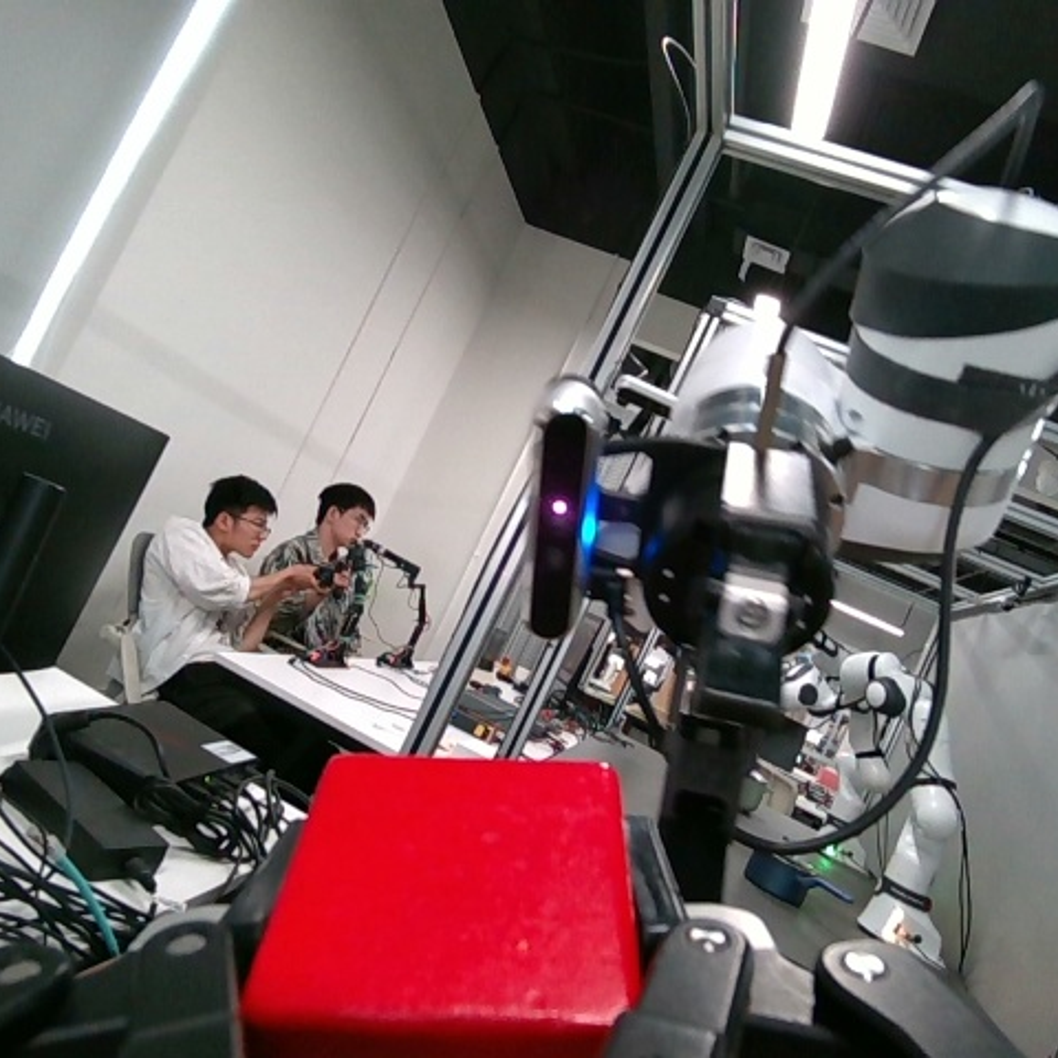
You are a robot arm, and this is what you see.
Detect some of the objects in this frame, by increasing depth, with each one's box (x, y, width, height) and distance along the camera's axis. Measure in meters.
black power adapter: [0, 760, 168, 130], 0.840 m
white office chair: [101, 531, 53, 172], 2.506 m

